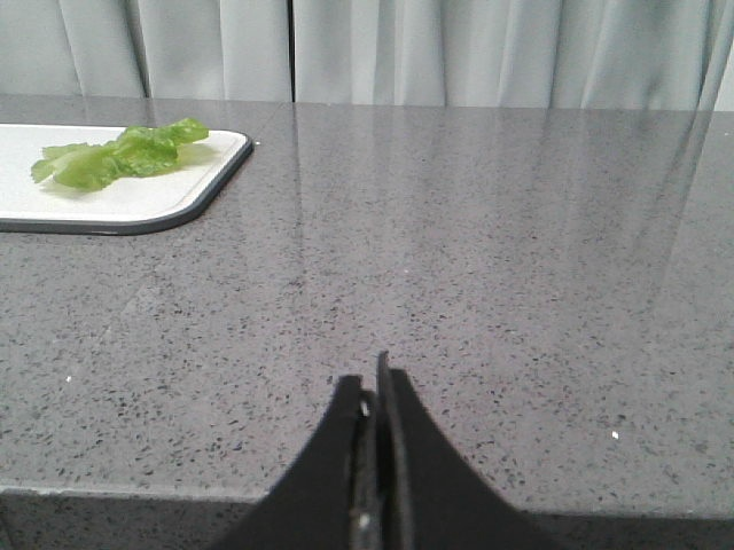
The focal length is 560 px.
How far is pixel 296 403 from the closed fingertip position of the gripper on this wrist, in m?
0.121

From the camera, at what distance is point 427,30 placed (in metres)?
0.684

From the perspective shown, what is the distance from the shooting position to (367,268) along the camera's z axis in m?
0.335

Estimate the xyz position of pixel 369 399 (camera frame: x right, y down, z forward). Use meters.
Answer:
(0.001, 0.025, 0.102)

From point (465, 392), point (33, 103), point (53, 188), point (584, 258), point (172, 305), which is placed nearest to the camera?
point (465, 392)

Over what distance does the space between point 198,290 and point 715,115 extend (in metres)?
0.698

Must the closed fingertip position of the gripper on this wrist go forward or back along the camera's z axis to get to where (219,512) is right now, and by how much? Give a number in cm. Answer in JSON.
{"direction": "forward", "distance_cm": 7.6}

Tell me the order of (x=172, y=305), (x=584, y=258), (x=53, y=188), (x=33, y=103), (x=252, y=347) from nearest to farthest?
1. (x=252, y=347)
2. (x=172, y=305)
3. (x=584, y=258)
4. (x=53, y=188)
5. (x=33, y=103)

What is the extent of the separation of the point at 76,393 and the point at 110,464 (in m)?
0.047

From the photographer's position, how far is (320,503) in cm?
7.0

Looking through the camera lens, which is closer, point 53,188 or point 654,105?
point 53,188

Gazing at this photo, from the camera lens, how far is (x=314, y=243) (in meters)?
0.364

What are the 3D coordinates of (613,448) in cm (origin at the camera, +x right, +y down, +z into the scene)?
(9.3, 7.0, 21.2)

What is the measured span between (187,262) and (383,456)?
27.1 centimetres

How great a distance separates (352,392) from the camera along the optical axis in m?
0.102

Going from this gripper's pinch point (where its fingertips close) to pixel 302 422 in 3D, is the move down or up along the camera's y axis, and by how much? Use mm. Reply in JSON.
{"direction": "down", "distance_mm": 31}

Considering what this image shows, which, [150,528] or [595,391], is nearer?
[150,528]

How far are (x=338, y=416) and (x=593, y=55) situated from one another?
0.726 metres

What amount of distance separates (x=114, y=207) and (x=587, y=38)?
0.587 metres

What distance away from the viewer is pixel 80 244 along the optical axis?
14.06 inches

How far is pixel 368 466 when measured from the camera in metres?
0.089

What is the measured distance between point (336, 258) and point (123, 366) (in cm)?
14.0

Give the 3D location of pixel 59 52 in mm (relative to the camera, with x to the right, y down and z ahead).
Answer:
(-387, -267, 725)

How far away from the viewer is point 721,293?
31.5cm

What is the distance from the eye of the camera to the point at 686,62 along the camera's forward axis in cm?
70.1

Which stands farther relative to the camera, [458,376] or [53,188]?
[53,188]

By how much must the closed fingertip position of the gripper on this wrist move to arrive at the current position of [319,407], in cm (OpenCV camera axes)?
(-2.1, 2.7, 11.2)
